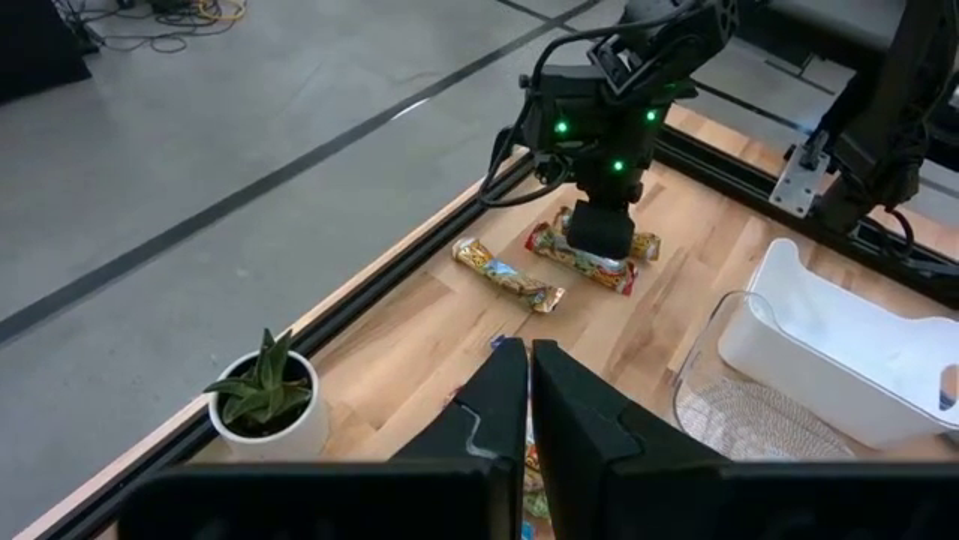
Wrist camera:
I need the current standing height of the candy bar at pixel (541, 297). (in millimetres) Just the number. 22
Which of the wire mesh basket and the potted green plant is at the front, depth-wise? potted green plant
